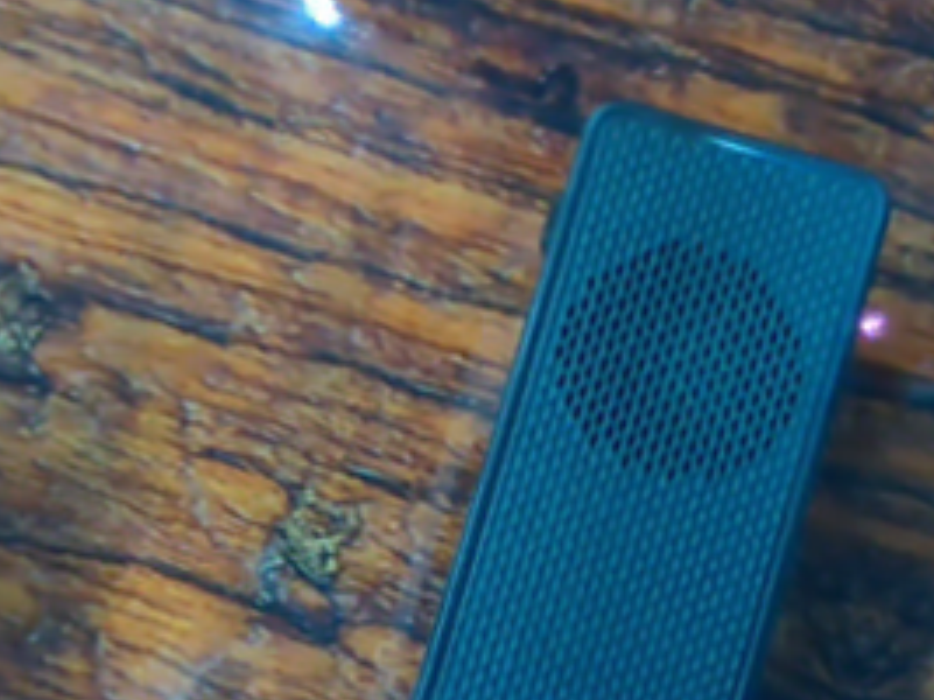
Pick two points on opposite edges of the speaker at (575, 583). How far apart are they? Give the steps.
Actual size ~ 5.8 cm
Opposite edges: (458, 550), (767, 639)
Apparent size = sqrt((767 - 458)**2 + (639 - 550)**2) = 322 px
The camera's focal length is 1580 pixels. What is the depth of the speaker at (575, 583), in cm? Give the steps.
Distance from the camera = focal length * actual size / apparent size = 1580 * 5.8 / 322 = 28.5 cm
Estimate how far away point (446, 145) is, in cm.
34.1
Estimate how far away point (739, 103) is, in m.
0.35
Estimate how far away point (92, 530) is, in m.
0.33
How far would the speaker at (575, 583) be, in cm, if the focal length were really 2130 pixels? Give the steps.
Distance from the camera = focal length * actual size / apparent size = 2130 * 5.8 / 322 = 38.4 cm
